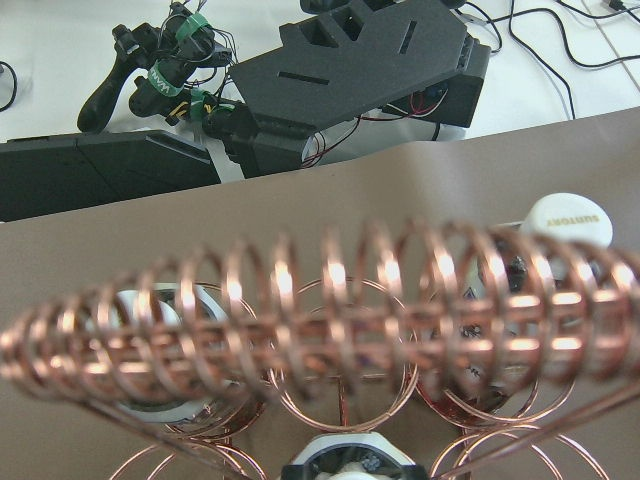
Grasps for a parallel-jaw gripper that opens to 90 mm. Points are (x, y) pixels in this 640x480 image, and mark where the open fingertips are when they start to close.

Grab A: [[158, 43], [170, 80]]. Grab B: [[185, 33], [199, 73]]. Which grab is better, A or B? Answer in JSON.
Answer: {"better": "B", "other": "misses"}

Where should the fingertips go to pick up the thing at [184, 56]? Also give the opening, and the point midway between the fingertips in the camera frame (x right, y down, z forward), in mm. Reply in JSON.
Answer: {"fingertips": [[180, 37], [203, 70]], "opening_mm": 59, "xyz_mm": [-141, -207, 508]}

